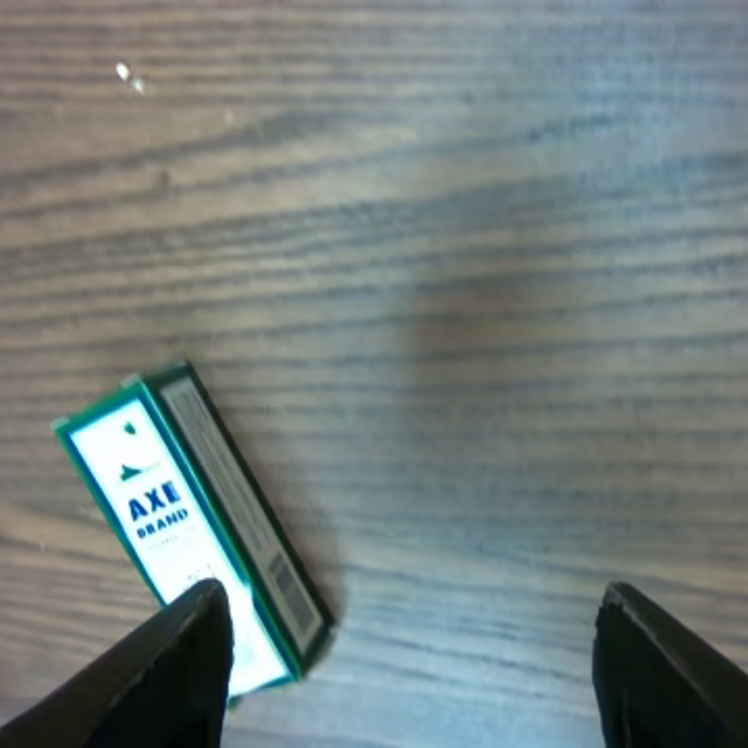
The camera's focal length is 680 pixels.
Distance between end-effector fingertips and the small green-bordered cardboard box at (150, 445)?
The fingertips are 0.105 metres from the small green-bordered cardboard box at (150, 445).
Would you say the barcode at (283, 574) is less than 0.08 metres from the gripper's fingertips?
No
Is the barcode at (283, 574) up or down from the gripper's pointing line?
In gripper coordinates, the vertical direction toward the barcode at (283, 574) is down.
